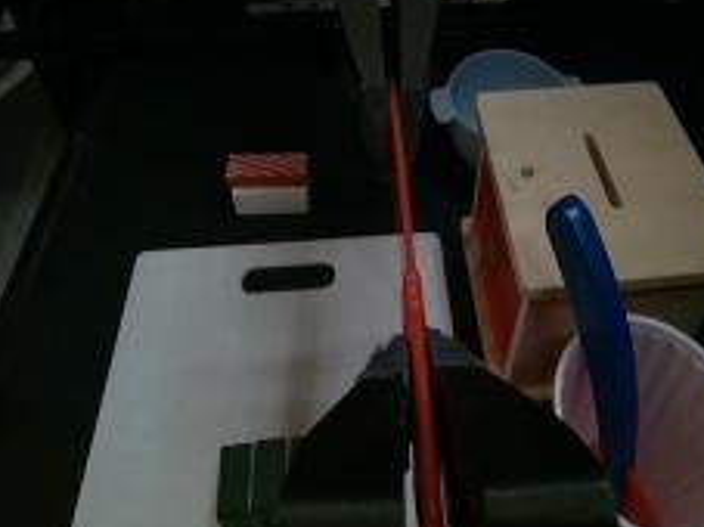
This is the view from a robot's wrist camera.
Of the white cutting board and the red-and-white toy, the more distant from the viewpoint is the red-and-white toy.
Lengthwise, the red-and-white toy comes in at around 2.9 in.
